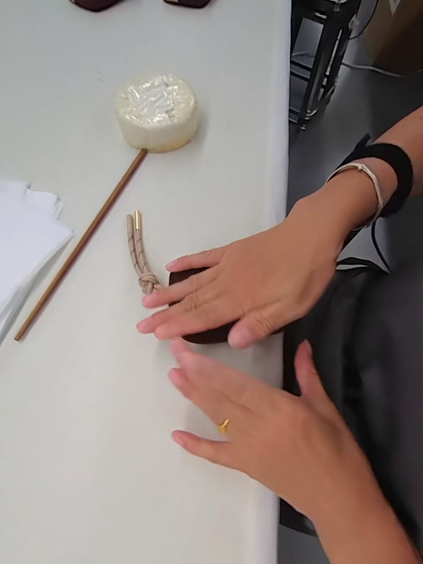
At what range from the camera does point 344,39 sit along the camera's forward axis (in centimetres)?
130.4

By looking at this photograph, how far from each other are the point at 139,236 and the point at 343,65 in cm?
195.9

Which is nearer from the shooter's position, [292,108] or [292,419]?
[292,419]

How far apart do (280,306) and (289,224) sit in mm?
70

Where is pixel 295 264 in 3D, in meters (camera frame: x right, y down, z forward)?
(0.062, -0.013, 0.201)

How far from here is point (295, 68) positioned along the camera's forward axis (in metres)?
1.599

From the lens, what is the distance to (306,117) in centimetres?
138.0

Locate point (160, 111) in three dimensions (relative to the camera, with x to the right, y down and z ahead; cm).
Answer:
(-5.9, -19.6, 31.6)

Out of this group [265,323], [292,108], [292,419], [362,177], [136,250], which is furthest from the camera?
[292,108]

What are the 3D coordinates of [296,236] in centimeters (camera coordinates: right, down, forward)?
(6.5, -3.5, 21.0)

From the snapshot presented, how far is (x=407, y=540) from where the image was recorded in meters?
0.164

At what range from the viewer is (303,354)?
236mm

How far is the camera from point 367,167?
8.80 inches

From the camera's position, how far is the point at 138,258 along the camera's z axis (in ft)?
0.917

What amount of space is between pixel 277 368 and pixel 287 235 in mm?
119

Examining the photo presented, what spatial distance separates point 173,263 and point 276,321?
0.104 meters

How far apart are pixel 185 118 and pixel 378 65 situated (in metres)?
1.987

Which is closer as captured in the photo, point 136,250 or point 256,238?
point 256,238

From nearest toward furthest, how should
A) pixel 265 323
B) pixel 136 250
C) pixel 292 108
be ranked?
pixel 265 323 < pixel 136 250 < pixel 292 108

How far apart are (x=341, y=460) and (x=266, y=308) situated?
0.350 feet

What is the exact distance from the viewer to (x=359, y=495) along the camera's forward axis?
0.554 ft

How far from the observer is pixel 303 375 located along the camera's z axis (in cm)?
22.3

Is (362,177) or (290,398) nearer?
(290,398)
